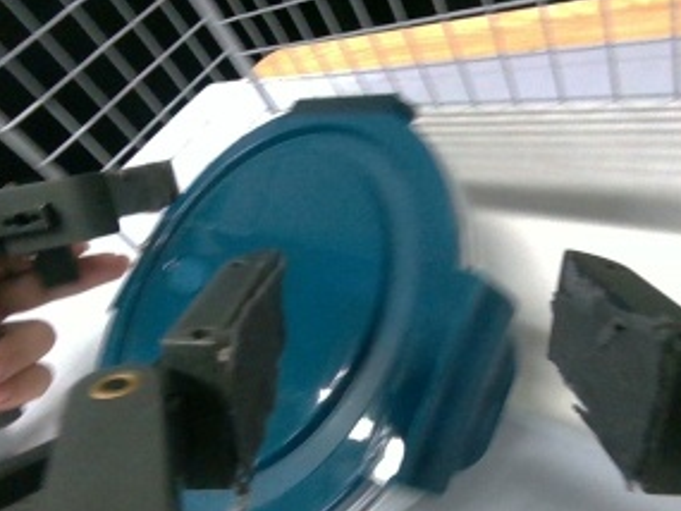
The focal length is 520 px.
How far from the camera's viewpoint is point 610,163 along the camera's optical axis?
0.212 metres

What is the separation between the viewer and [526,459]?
0.540ft

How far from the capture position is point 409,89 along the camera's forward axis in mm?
351

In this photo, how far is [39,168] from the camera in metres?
0.318

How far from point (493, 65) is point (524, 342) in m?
0.208

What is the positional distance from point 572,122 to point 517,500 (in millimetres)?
172

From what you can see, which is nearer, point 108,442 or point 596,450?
point 108,442

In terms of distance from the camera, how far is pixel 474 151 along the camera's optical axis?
10.40 inches

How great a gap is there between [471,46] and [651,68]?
5.24 inches

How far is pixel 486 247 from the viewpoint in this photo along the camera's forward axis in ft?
0.708

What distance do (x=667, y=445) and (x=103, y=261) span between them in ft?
0.892

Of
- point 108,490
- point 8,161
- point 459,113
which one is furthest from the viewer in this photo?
point 8,161

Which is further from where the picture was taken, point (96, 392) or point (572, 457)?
point (572, 457)

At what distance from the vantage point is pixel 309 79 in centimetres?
44.8

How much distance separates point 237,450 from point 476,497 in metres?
0.118

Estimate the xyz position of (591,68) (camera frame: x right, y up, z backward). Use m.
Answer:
(0.133, 0.099, -0.269)

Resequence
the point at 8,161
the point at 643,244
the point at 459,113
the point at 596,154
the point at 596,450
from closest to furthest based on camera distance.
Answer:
1. the point at 596,450
2. the point at 643,244
3. the point at 596,154
4. the point at 459,113
5. the point at 8,161

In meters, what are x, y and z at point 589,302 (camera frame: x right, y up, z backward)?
(0.042, -0.008, -0.084)

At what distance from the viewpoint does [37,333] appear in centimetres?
25.2

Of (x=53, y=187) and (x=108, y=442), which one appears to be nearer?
(x=108, y=442)

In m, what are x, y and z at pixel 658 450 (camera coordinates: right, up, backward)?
(0.044, -0.027, -0.068)

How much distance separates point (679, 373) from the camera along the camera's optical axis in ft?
0.211

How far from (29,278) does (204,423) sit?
0.224m
